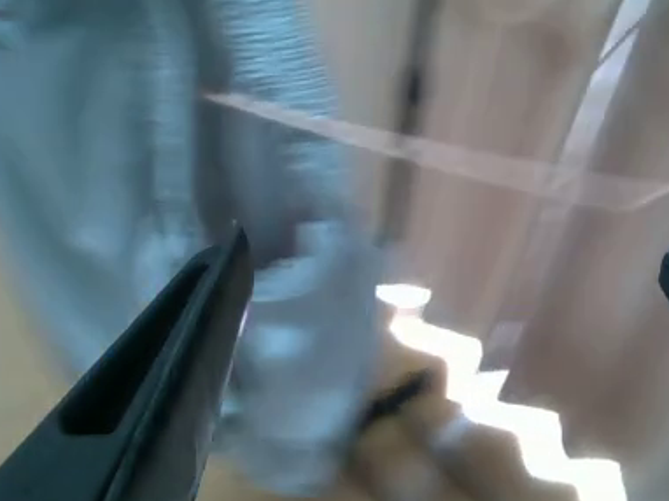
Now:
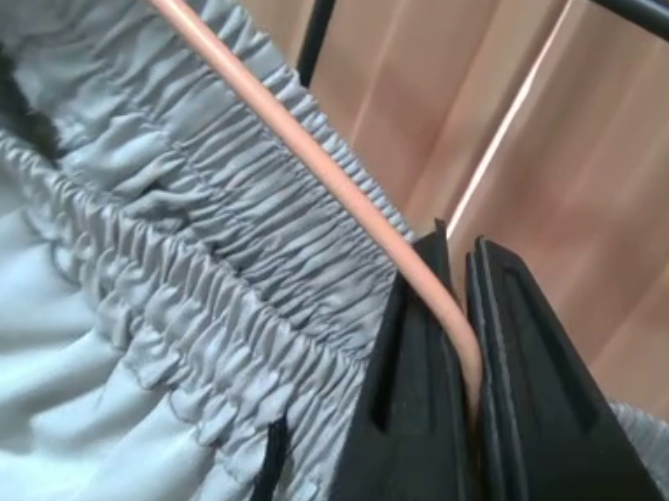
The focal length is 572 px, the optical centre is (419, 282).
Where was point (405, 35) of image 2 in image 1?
out of view
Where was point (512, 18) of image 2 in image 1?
out of view
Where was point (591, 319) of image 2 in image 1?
out of view
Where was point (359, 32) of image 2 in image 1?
out of view
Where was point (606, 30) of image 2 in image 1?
out of view
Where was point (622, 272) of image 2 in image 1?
out of view
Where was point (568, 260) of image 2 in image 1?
out of view
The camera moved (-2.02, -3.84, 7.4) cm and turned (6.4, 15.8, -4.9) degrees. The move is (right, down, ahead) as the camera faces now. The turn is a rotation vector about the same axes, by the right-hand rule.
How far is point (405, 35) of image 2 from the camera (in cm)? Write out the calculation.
Match in image 1: out of view, so can't triangulate
Depth by eye ≈ 70.9 cm
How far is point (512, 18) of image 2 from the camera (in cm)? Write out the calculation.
Match in image 1: out of view, so can't triangulate
Depth by eye ≈ 64.0 cm
